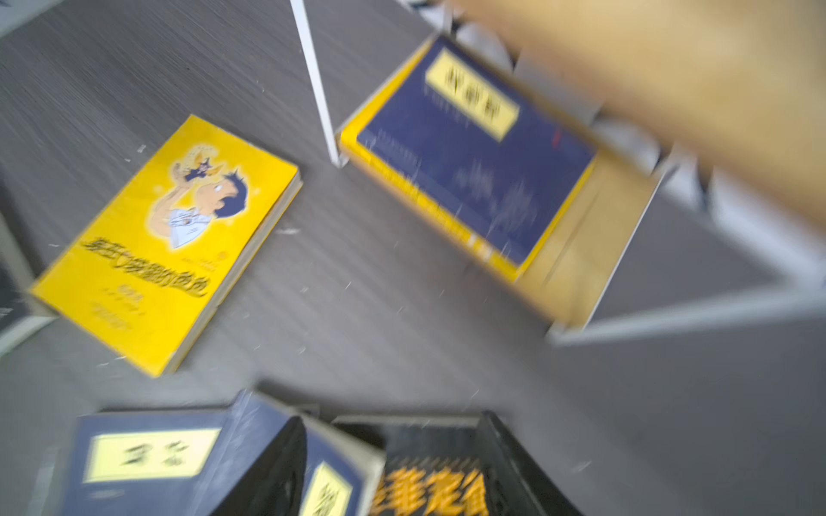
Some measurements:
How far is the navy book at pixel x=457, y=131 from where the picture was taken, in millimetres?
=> 263 mm.
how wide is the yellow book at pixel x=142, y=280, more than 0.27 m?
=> No.
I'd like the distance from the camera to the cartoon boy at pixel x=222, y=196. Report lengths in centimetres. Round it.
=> 29 cm.
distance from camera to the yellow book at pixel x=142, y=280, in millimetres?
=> 263 mm.
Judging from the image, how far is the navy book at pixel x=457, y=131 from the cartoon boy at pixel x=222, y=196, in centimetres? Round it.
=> 24 cm.
